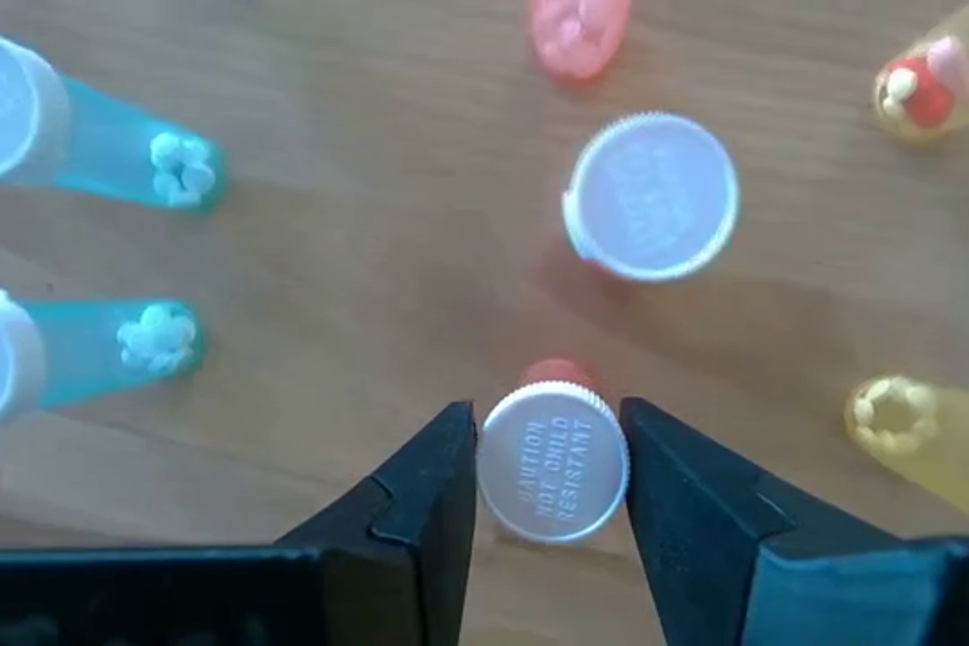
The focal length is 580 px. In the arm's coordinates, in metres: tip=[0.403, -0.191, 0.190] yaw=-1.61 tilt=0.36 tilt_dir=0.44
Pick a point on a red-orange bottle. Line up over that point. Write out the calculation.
Red-orange bottle: pixel (555, 471)
Where the gripper would land: (556, 422)
Error right in the picture ≈ 0.001 m
Error up in the picture ≈ -0.005 m
Picture right, in the arm's axes = (cos(yaw), sin(yaw)) = (cos(-1.61), sin(-1.61)) = (-0.039, -0.999)
Picture up, in the arm's axes = (-sin(yaw), cos(yaw)) = (0.999, -0.039)
Move = error right · picture right + error up · picture up = 0.001 · (-0.039, -0.999) + (-0.005) · (0.999, -0.039) = (-0.005, -0.001) m
Target = tip + move = (0.403, -0.191) + (-0.005, -0.001) = (0.398, -0.192) m
Distance to move = √((-0.005)² + (-0.001)²) = 0.005 m
Lined up already (within 0.02 m)? 0.005 < 0.02, so yes
